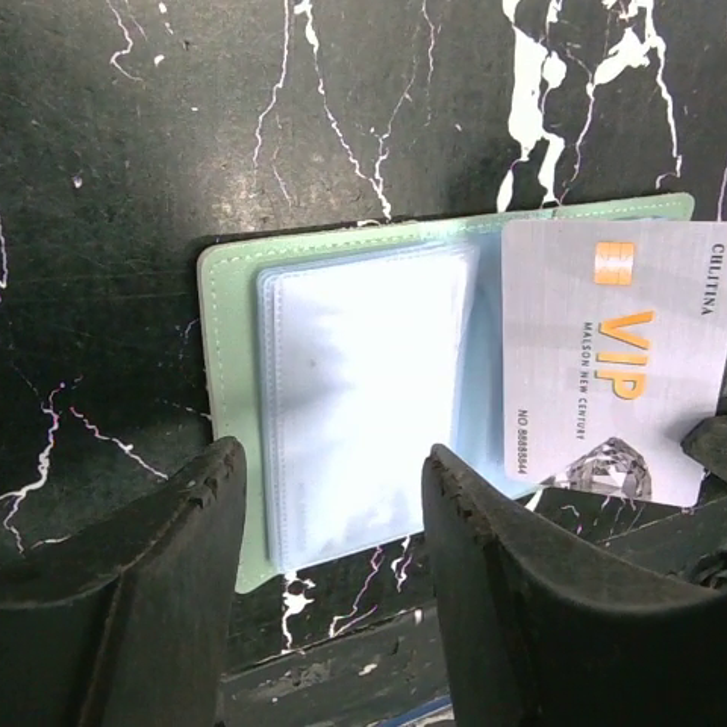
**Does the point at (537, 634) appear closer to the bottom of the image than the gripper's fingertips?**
yes

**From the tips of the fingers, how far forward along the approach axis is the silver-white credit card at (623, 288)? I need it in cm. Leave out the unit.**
3.3

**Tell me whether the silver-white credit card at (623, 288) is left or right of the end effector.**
right

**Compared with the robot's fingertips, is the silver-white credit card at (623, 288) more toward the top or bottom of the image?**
top

